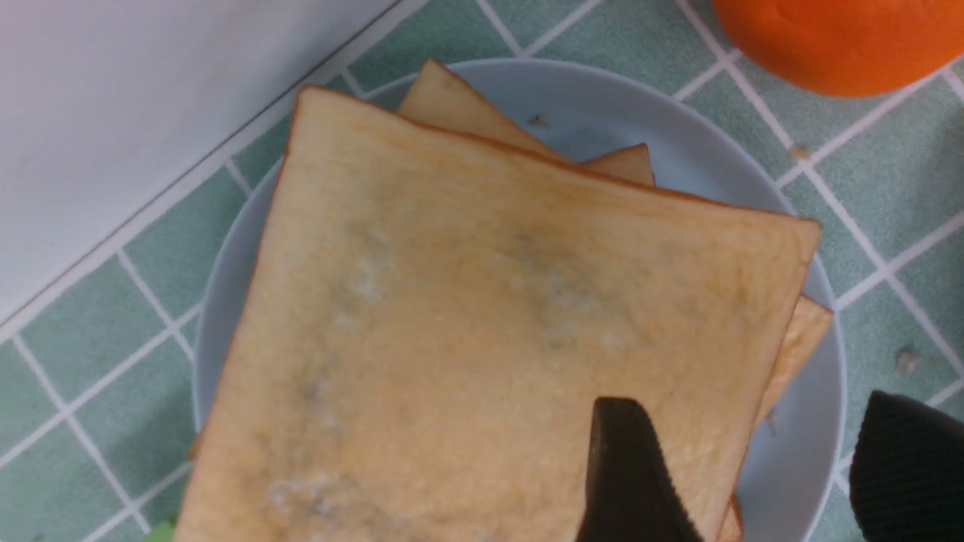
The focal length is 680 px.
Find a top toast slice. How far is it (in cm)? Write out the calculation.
Location: (483, 302)
Endpoints: (243, 313), (745, 448)
Size in pixels = √((745 − 243)² + (448 − 313)²) = 520 px
True size ≈ 12.6 cm
Distance from the camera = focal length × true size / size in pixels = 680 × 12.6 / 520 = 16.5 cm
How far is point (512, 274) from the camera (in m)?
0.167
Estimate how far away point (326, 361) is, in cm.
16.7
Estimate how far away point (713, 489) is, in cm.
16.3
